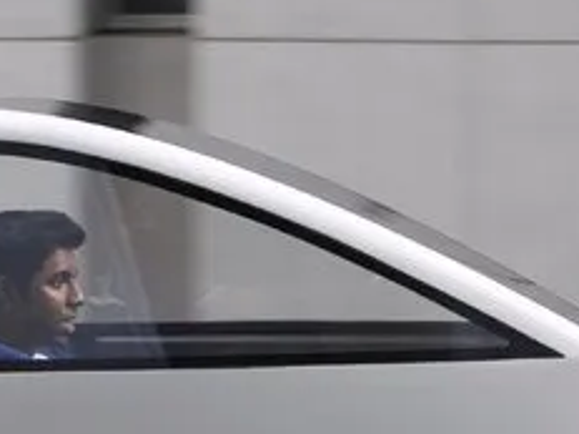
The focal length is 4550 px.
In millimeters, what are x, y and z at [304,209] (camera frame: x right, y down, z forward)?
(32, -16, 9829)

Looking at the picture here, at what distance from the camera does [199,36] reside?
57.5ft

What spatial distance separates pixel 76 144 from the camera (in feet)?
32.4

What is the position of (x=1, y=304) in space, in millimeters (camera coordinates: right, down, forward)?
(-625, 190, 9843)

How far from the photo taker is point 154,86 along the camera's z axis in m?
18.0

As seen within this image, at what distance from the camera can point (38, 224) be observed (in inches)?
386

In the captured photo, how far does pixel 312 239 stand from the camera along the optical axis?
9.79 m

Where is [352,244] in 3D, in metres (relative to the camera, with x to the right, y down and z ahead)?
(0.13, 0.06, 9.77)

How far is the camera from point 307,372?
9622 mm

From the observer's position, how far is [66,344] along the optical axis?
976 cm

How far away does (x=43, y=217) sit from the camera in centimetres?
987

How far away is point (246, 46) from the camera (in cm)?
1742
